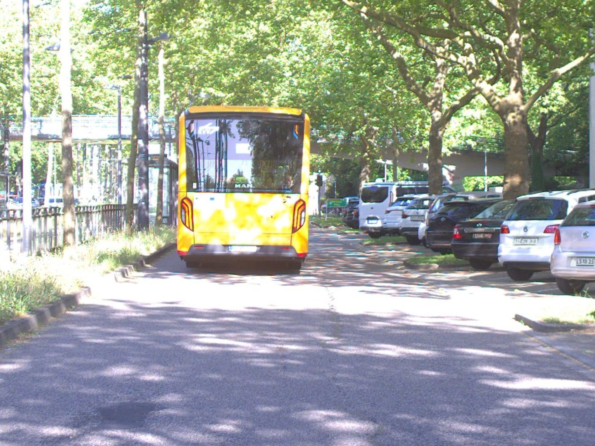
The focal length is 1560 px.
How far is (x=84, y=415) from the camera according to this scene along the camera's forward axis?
35.1 ft

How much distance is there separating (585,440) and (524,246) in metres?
17.3

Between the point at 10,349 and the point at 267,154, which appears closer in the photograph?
the point at 10,349

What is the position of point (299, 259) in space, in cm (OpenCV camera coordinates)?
(3, 76, 3228)

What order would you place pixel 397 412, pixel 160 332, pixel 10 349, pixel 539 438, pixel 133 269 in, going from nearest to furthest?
pixel 539 438, pixel 397 412, pixel 10 349, pixel 160 332, pixel 133 269

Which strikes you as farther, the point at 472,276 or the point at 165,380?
the point at 472,276

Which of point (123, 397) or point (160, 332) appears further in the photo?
point (160, 332)

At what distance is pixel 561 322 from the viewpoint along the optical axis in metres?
17.6

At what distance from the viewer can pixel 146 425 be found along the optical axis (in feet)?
33.5

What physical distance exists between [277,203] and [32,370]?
54.2ft

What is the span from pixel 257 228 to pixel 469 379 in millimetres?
16544

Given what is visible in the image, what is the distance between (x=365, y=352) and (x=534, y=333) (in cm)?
333

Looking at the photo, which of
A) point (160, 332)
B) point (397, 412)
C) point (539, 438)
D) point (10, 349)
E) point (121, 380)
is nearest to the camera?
point (539, 438)

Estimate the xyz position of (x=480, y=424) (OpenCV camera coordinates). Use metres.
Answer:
(1.22, 1.33, 10.44)

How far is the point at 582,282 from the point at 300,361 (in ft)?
34.1

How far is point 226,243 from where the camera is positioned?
29.4 m

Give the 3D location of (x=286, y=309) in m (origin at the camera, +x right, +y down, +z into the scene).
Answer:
(-0.14, 1.13, 20.72)

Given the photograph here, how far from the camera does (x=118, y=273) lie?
1033 inches

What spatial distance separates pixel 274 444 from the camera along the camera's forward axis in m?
9.58

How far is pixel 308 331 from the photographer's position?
17.4 meters

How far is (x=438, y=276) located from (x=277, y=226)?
10.4 ft

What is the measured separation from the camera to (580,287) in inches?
943

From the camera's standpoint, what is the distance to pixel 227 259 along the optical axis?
3104 centimetres
